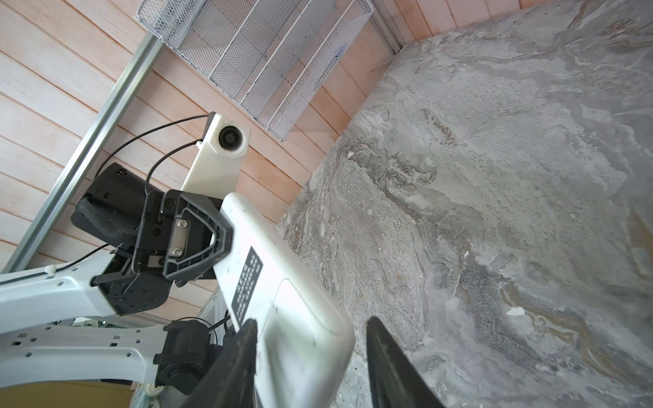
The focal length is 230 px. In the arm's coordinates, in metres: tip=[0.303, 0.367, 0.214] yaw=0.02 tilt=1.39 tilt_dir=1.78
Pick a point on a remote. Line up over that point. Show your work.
Remote: at (282, 282)
Going straight down, the gripper lands at: (307, 330)
Offset right in the picture ≈ 0.001 m
Offset up in the picture ≈ 0.014 m
Picture right, in the arm's axes = (cos(yaw), sin(yaw)) = (cos(0.02), sin(0.02)) = (1.000, 0.020)
Picture up, in the arm's axes = (-sin(yaw), cos(yaw)) = (-0.020, 1.000)
Move = offset right · picture right + offset up · picture up = 0.001 · (1.000, 0.020) + 0.014 · (-0.020, 1.000) = (0.001, 0.014) m
Goal = tip + move = (0.303, 0.367) + (0.001, 0.014) = (0.304, 0.381) m
Distance to move = √(0.001² + 0.014²) = 0.014 m
Already lined up (within 0.02 m)? 0.014 < 0.02, so yes
